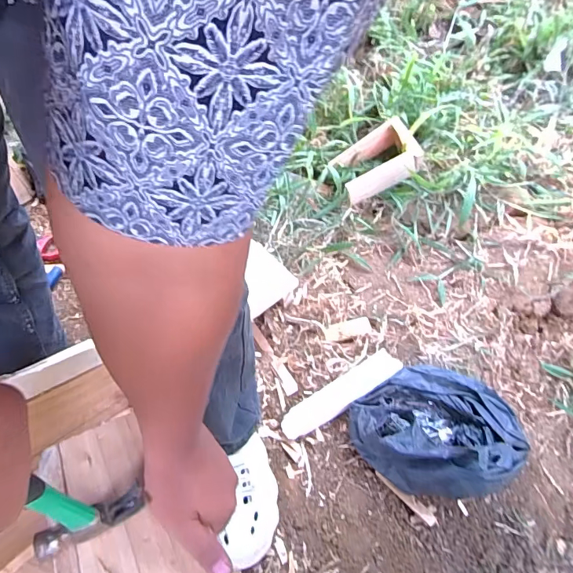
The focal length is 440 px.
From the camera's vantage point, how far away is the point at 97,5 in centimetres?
11.9

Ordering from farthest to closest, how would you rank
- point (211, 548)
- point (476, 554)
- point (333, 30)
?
point (476, 554), point (211, 548), point (333, 30)

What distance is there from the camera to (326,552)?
694 mm

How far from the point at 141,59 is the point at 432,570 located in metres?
0.836

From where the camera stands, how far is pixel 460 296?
91.3cm

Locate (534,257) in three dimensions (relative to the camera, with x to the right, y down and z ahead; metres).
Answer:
(0.538, -0.062, 0.949)

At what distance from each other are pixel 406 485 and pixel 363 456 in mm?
83

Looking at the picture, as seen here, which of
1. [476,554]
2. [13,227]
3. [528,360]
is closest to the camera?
[13,227]

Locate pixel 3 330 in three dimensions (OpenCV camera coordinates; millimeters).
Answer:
(-377, 58, 584)

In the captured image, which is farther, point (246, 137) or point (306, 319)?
point (306, 319)

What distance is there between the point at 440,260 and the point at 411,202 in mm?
160

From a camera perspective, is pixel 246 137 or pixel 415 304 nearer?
pixel 246 137

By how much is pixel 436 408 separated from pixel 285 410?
278 millimetres

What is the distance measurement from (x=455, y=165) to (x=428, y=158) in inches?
3.59

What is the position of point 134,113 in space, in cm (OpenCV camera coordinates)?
(-4.8, -5.5, 13.9)

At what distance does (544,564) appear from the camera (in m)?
0.766

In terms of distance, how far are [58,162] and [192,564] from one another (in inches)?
14.52

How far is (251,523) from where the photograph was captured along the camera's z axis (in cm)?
65.5

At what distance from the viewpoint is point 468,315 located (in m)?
0.895

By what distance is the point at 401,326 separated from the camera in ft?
2.925

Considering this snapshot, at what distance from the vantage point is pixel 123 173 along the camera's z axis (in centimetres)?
15.8

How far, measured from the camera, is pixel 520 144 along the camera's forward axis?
1060 millimetres

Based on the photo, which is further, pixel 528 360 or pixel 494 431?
pixel 528 360
